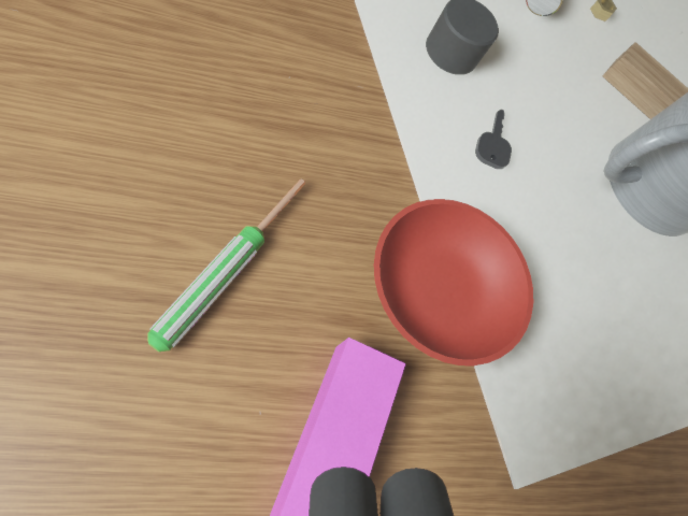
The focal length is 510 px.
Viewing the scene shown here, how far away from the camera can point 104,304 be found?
0.746 ft

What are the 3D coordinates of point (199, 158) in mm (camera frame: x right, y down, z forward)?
(-75, -52, 266)

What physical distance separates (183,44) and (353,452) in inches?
9.25

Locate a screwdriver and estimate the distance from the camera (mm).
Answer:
[212,282], 232 mm

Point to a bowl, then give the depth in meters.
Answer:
[454, 282], 0.275 meters

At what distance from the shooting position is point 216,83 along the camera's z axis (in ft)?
0.935

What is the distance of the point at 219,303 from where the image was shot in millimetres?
242

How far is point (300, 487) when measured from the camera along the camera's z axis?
203 millimetres

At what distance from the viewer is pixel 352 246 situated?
27.2 centimetres

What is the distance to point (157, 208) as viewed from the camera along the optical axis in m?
0.250

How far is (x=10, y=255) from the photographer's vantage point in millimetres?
224

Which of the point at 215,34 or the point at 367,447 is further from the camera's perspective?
the point at 215,34

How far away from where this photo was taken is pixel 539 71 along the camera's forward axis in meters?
0.361

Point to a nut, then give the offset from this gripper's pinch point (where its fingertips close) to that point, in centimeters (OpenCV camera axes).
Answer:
(603,9), offset (19.4, -24.1, 29.4)

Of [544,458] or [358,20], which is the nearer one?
[544,458]

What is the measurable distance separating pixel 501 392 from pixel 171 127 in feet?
0.725

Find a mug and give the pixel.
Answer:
[655, 172]

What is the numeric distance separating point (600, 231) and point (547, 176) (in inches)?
1.88

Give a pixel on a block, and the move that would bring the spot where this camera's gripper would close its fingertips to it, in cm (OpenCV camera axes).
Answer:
(342,421), offset (-0.7, 2.2, 11.6)

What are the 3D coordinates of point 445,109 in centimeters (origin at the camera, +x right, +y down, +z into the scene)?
(6.4, -9.4, 32.3)

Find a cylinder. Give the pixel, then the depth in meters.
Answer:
(461, 36), 0.309 meters

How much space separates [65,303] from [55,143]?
0.081 metres
